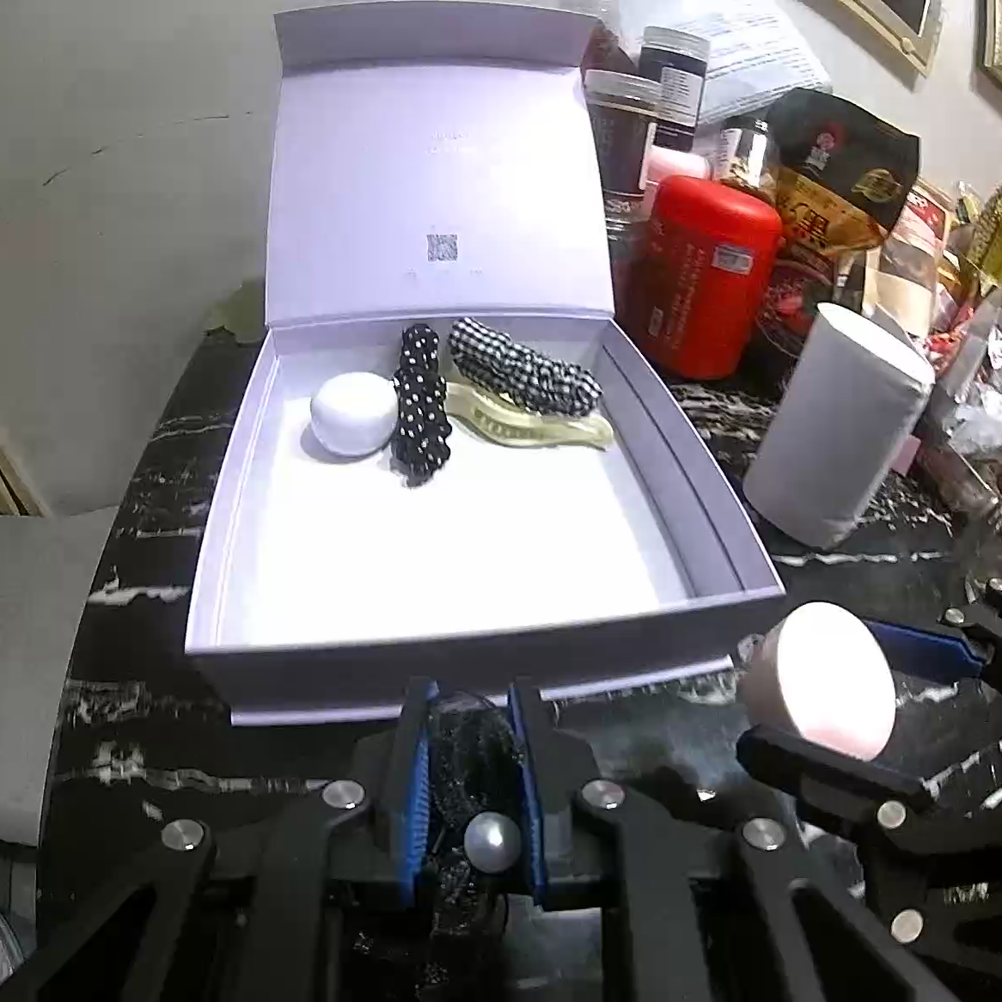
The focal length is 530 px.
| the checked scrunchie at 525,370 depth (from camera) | 276mm |
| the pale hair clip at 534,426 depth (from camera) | 294mm |
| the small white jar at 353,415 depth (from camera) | 271mm |
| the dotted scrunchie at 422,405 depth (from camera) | 285mm |
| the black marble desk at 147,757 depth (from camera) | 180mm |
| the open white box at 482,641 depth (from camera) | 169mm |
